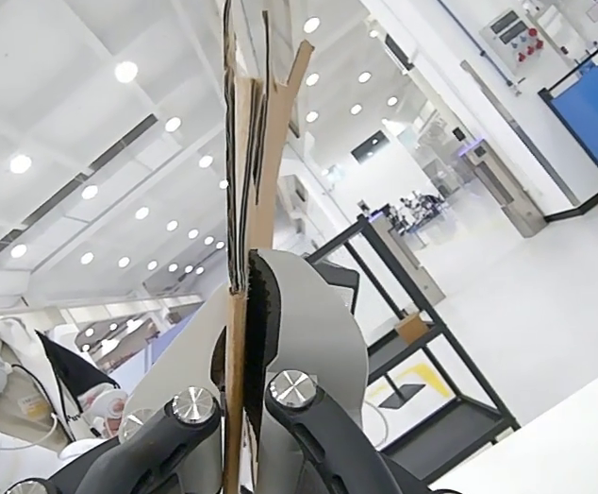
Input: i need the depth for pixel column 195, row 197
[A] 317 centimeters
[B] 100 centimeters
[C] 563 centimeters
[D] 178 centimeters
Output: C
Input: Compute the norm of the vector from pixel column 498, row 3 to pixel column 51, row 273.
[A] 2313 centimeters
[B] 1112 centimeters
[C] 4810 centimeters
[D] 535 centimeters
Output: D
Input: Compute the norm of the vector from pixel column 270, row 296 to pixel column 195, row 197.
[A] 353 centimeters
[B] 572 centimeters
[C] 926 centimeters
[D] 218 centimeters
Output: B
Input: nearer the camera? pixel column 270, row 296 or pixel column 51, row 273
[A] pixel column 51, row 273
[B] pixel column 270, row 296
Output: B
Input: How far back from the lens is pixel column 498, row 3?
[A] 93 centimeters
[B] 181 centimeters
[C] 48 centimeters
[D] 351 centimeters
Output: D
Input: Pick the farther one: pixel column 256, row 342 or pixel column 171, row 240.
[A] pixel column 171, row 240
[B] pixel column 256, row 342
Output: A
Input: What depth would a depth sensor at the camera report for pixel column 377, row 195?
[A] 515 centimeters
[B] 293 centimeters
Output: A
